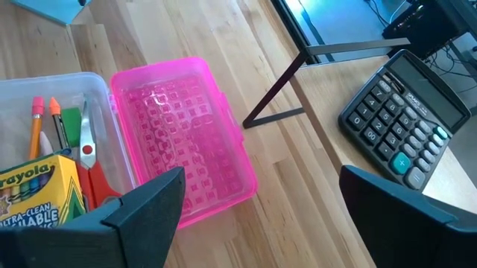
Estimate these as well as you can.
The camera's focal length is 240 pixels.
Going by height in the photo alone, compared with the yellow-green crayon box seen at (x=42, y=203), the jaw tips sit higher.
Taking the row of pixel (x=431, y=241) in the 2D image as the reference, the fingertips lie above it.
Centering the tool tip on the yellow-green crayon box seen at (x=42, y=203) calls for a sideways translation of 191 mm to the left.
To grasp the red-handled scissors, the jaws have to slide left.
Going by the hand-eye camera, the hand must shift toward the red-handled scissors down.
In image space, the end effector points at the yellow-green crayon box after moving down.
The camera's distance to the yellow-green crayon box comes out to 215 mm.
